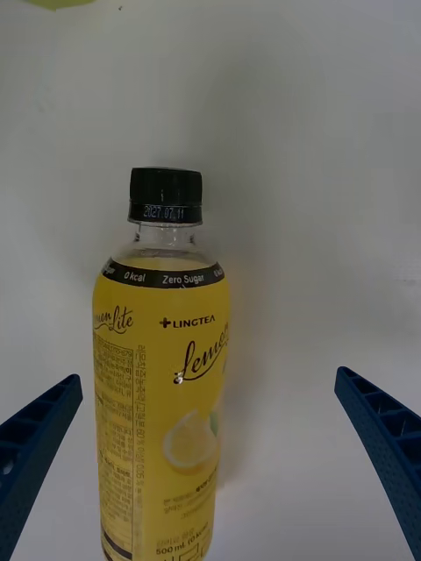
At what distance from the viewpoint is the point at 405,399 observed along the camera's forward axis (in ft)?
0.542

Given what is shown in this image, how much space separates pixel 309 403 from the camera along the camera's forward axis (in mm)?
184

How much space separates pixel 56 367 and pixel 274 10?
0.810 feet

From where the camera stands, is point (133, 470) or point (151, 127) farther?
point (151, 127)

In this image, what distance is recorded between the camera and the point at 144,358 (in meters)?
0.136

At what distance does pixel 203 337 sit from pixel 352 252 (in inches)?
3.11

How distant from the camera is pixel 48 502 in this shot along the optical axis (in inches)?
11.40

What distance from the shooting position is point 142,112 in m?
0.177

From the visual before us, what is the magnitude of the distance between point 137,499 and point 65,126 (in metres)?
0.199

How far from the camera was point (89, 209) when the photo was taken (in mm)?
203

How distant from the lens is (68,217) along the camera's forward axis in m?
0.210

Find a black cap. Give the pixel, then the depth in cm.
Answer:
(166, 195), 13.7 cm

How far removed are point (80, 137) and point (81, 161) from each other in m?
0.013

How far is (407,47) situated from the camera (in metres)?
0.133

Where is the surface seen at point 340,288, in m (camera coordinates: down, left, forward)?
(0.004, -0.063, 0.164)

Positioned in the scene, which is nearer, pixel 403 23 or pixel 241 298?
pixel 403 23

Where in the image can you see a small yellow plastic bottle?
(163,394)

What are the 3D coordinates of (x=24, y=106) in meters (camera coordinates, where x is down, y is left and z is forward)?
(-0.104, 0.110, 0.202)

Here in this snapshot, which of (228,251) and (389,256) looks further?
(228,251)
